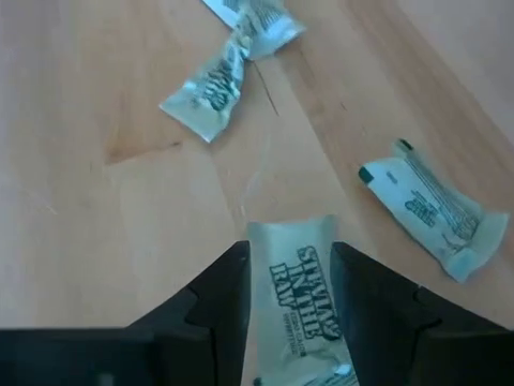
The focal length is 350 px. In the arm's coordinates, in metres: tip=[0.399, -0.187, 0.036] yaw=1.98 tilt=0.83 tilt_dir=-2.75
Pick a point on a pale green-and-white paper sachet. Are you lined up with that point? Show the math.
Pale green-and-white paper sachet: at (296, 290)
Spot straight below the gripper: (287, 272)
Offset right in the image ≈ 0.002 m
Offset up in the image ≈ -0.006 m
Image right, in the arm's axes = (cos(yaw), sin(yaw)) = (cos(1.98), sin(1.98)) = (-0.398, 0.917)
Image up, in the arm's axes = (-sin(yaw), cos(yaw)) = (-0.917, -0.398)
Move = offset right × image right + offset up × image up = 0.002 × (-0.398, 0.917) + (-0.006) × (-0.917, -0.398) = (0.005, 0.004) m
Target = tip + move = (0.399, -0.187) + (0.005, 0.004) = (0.404, -0.183) m
Distance to move = √(0.005² + 0.004²) = 0.006 m
Lined up (within 0.02 m)? 0.006 < 0.02, so yes
